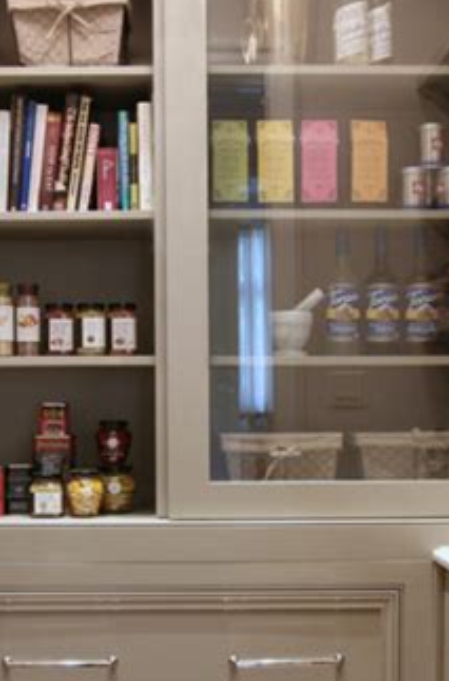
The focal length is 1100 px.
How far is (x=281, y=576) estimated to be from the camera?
2277 mm

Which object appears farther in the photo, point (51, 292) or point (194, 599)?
point (51, 292)

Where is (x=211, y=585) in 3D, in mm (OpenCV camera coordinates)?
(-26, 510, 2266)

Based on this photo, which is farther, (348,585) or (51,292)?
(51,292)

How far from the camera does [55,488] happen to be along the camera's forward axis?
92.7 inches

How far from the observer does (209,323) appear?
92.3 inches

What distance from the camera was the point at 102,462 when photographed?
2526 mm

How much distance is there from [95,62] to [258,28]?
0.36 m

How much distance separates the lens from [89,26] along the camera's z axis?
98.1 inches

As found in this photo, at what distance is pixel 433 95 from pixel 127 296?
85cm

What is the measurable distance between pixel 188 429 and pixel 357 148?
71 cm

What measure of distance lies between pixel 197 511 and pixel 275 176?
739mm

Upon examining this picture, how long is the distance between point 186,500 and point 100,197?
2.34 feet

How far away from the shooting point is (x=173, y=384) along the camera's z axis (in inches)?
91.2

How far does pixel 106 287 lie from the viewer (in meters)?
2.75

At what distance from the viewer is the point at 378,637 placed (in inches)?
90.1

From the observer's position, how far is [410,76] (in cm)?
246

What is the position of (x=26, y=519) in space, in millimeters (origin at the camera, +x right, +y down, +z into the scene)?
(-424, 383, 2309)

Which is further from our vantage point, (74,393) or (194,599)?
(74,393)

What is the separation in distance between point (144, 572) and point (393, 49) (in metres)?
1.24

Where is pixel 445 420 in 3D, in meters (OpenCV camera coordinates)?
(0.47, 0.17, 2.40)
